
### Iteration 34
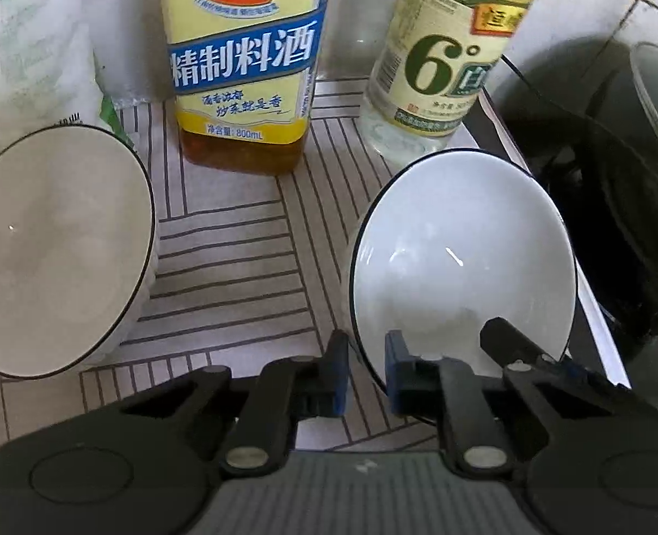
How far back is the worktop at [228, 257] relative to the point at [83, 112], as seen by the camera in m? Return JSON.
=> {"value_m": 0.072}
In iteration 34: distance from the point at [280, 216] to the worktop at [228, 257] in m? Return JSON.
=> {"value_m": 0.045}

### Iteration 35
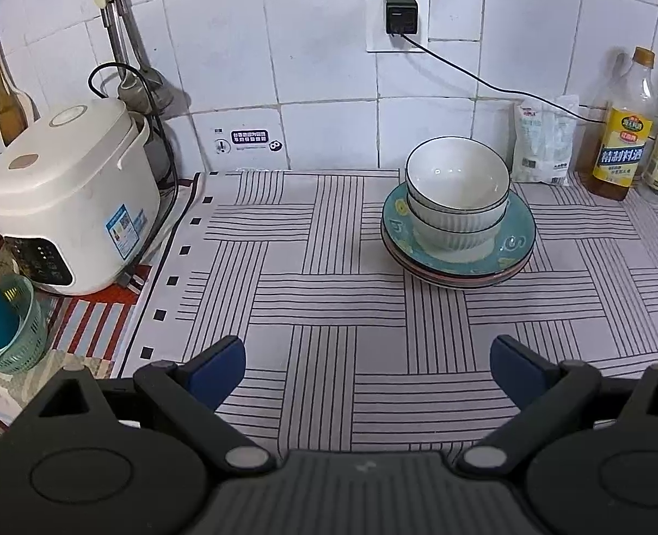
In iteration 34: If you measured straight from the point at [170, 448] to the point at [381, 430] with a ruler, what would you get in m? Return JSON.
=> {"value_m": 0.170}
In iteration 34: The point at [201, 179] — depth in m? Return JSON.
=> {"value_m": 0.265}
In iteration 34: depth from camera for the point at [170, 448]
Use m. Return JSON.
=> {"value_m": 0.066}
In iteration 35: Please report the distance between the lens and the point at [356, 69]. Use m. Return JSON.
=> {"value_m": 0.494}
